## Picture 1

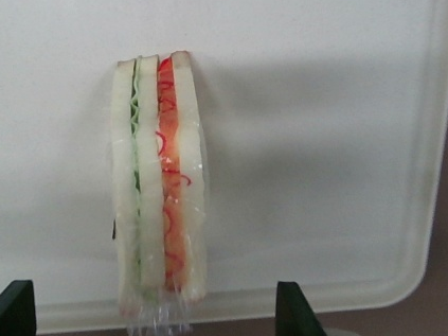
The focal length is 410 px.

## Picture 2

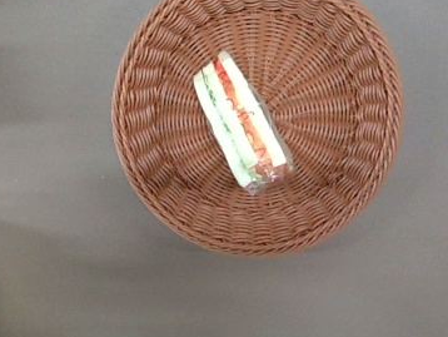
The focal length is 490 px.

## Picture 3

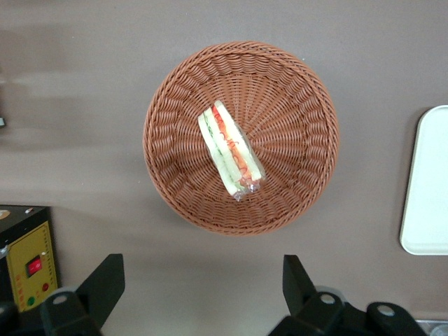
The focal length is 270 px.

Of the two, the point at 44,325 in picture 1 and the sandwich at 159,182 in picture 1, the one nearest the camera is the sandwich at 159,182 in picture 1.
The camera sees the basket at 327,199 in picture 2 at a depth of 53 cm.
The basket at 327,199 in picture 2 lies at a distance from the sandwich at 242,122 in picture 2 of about 15 cm.
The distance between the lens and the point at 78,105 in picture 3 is 45 cm.
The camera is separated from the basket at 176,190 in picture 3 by 44 cm.
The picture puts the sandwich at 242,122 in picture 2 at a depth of 46 cm.
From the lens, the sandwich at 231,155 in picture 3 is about 36 cm away.
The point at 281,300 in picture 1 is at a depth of 14 cm.
